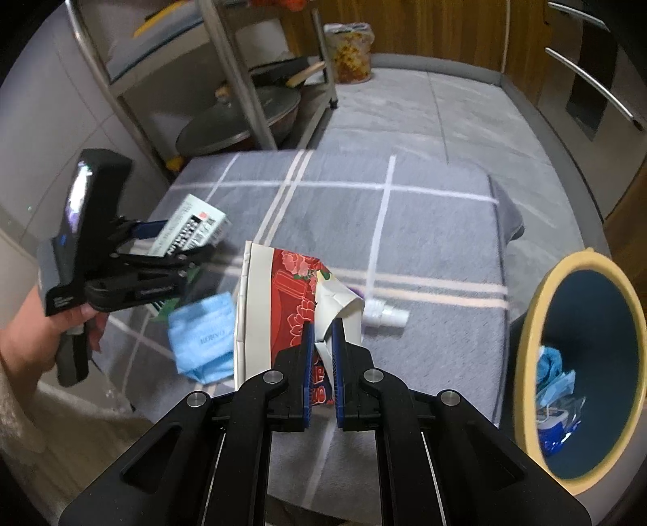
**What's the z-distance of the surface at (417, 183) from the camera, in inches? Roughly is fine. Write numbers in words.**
Eleven inches.

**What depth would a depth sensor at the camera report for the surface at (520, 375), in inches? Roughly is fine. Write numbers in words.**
Five inches.

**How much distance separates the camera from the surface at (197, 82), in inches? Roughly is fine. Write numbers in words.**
Twenty-three inches.

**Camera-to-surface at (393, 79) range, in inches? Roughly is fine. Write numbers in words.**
Thirty-seven inches.

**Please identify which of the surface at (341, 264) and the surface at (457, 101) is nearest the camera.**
The surface at (341, 264).

